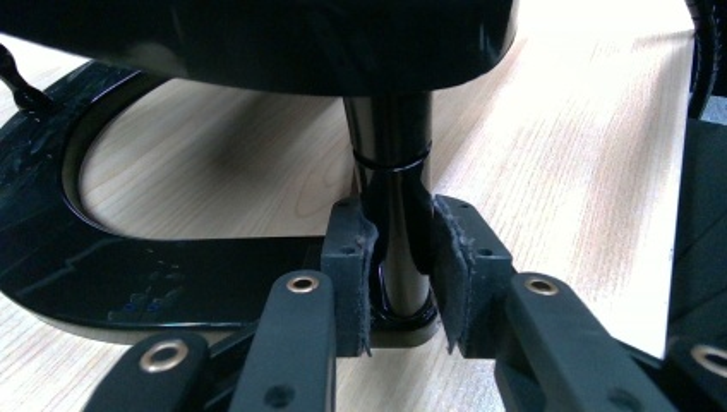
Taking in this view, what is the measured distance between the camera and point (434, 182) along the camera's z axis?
17.6 cm

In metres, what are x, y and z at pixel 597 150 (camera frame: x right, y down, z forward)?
(0.113, -0.027, 0.179)

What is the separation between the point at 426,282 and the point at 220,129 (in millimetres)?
173

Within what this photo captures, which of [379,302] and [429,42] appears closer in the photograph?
[429,42]

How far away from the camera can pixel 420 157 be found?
7.8 centimetres

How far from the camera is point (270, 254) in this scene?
12.8cm

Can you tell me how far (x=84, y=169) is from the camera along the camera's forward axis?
21.1 centimetres

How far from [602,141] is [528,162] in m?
0.04

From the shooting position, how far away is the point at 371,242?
0.08 m

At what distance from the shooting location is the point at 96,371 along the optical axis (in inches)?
4.96

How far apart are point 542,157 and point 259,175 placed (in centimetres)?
14.1

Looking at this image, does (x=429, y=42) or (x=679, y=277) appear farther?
(x=679, y=277)

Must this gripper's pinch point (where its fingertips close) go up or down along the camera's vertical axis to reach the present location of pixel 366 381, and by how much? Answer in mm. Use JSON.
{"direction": "down", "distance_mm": 50}

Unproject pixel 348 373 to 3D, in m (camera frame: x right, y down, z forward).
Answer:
(-0.005, 0.055, 0.122)

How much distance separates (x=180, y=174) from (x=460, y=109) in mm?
158

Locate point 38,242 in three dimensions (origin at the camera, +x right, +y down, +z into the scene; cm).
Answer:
(-12.5, 1.4, 14.2)

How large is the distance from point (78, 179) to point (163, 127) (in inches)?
2.13

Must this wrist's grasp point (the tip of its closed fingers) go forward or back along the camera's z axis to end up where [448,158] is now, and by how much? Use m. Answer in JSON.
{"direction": "forward", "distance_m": 0.072}

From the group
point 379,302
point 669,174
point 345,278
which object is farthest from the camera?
point 669,174

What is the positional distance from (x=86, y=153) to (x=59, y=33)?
0.20 meters

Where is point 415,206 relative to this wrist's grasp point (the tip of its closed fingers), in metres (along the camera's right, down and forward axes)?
(0.002, -0.007, -0.029)

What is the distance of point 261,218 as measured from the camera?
17.2 cm

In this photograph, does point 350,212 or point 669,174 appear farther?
point 669,174

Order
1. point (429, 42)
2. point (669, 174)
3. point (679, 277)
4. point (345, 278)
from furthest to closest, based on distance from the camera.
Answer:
point (669, 174), point (679, 277), point (345, 278), point (429, 42)

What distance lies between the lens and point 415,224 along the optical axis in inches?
3.42

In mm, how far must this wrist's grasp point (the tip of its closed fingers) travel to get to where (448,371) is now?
50

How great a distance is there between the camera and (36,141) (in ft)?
0.67
